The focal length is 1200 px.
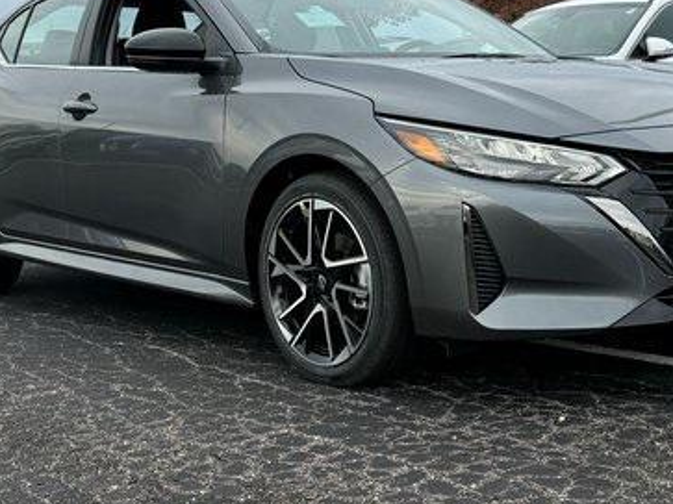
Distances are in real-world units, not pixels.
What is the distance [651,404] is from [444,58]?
5.02ft

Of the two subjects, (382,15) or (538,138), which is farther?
(382,15)

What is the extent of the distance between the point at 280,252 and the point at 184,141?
637 millimetres

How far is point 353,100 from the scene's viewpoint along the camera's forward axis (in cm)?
403

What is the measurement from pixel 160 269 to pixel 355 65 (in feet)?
4.01

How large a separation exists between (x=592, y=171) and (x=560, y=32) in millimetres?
6087

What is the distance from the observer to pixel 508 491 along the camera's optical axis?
10.2 feet

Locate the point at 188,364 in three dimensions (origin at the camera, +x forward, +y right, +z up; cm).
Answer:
(459, -56, -42)

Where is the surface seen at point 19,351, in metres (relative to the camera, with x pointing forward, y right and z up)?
(4.94, -1.28, -0.40)

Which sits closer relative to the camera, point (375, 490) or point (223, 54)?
point (375, 490)

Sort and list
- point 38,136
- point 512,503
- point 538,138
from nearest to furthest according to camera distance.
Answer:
point 512,503
point 538,138
point 38,136

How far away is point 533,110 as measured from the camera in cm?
380

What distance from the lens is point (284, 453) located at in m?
3.50

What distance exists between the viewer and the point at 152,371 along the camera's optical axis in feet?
14.8

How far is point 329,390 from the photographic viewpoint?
4122 millimetres

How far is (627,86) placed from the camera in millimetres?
4170

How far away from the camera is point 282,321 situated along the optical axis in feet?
14.1

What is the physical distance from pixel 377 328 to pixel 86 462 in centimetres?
102

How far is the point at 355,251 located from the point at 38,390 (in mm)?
1252

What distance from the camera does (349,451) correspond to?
11.5 ft

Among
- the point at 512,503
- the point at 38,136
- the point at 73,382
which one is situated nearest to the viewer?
the point at 512,503

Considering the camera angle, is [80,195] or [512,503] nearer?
[512,503]

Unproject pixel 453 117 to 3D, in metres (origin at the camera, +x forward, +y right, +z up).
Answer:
(3.80, 0.37, 0.43)
